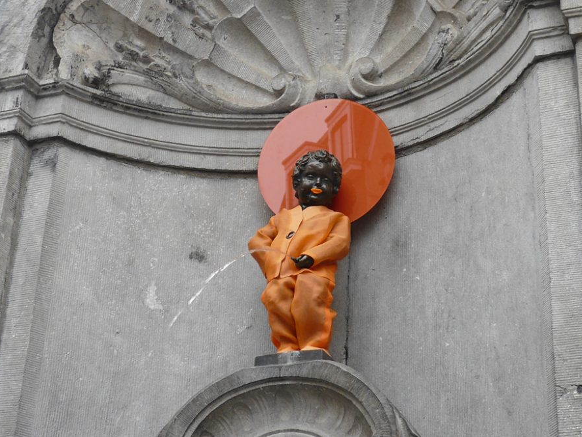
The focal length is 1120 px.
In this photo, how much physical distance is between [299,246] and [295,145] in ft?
2.80

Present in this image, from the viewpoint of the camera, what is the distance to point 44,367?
5500mm

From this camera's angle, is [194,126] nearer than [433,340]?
No

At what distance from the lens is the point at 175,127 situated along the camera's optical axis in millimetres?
6352

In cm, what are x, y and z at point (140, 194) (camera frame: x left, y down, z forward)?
(82, -13, 615)

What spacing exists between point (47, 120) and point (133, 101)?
50cm

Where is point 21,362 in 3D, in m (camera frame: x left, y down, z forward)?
(1.30, 0.69, 5.42)

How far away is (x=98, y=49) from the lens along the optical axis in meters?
6.46

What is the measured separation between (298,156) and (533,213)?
4.72 ft

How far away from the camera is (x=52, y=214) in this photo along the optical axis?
19.2 feet

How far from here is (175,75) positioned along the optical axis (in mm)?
6485

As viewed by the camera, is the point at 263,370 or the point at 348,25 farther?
the point at 348,25

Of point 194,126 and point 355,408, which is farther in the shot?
point 194,126

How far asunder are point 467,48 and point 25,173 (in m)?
2.43

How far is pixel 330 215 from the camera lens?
555 centimetres

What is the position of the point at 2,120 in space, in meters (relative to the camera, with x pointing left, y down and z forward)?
(1.54, -0.52, 6.00)

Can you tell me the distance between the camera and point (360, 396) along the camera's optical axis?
478 cm

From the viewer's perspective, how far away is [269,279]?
17.7 ft

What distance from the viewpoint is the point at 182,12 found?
6547mm

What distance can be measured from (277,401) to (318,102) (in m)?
1.86

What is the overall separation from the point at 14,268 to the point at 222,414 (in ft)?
4.66
